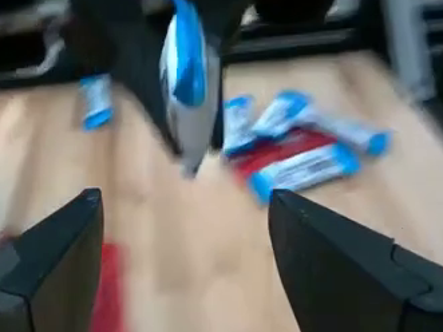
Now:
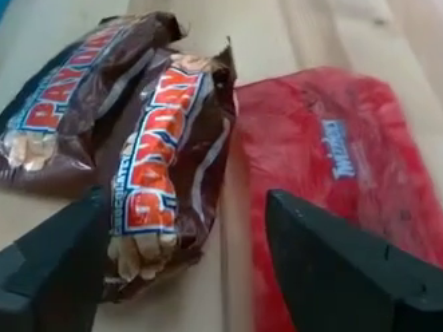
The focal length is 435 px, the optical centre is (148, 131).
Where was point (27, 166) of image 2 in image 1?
out of view
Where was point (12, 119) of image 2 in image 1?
out of view
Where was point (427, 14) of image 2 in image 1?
[171, 186]
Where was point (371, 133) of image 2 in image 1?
[101, 282]
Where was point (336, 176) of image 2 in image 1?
hidden
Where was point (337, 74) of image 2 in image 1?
hidden
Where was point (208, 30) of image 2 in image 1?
hidden
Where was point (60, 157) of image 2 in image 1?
out of view
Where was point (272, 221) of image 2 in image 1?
on the gripper
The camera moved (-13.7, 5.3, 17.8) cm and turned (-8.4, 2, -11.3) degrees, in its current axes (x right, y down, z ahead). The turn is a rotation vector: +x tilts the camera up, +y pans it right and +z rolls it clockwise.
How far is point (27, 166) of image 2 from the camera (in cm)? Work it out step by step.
Same point in image 1: out of view, so can't triangulate
Estimated depth ≈ 12.8 cm
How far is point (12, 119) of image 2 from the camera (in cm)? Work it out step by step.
Same point in image 1: out of view, so can't triangulate
Estimated depth ≈ 13.5 cm
